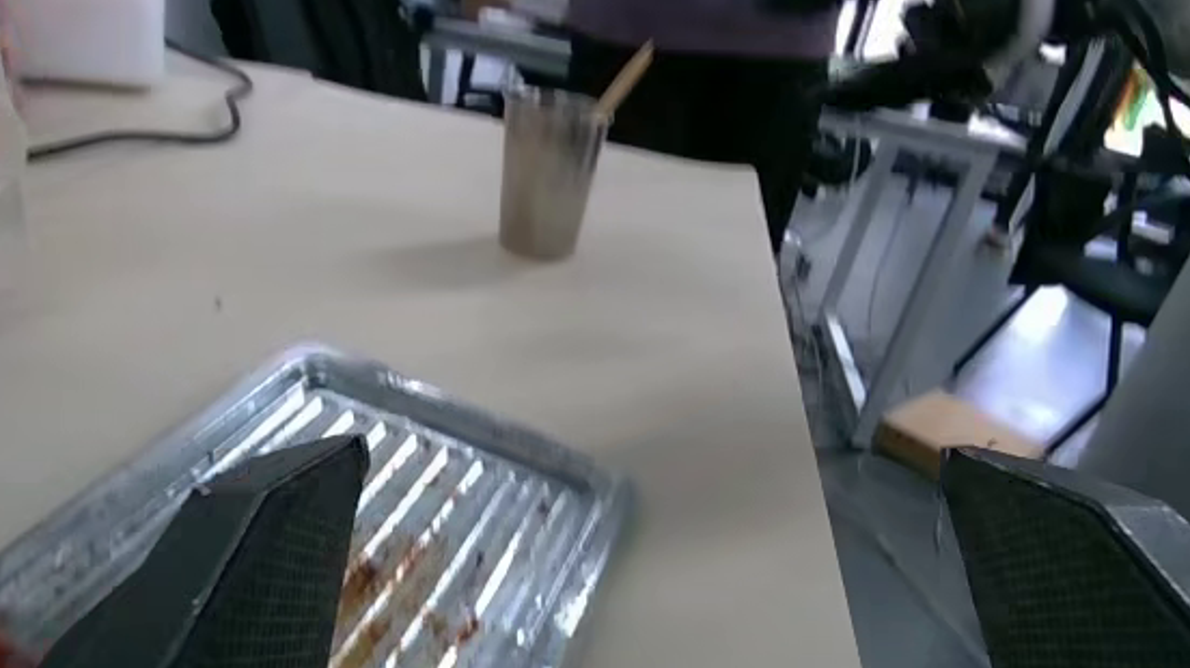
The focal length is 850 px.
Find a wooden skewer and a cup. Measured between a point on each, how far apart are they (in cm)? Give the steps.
Wooden skewer: pixel (606, 110), depth: about 48.7 cm
Cup: pixel (555, 132), depth: about 46.8 cm
Offset in the image plane: about 3.5 cm
Depth offset = 48.7 - 46.8 = 1.9 cm
Distance = sqrt(offset in the image plane^2 + depth offset^2) = sqrt(3.5^2 + 1.9^2) = 4.0 cm
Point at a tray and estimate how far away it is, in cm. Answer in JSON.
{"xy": [488, 526], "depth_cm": 28.3}
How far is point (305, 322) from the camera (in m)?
0.383
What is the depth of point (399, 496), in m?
0.286
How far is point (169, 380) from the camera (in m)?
0.325
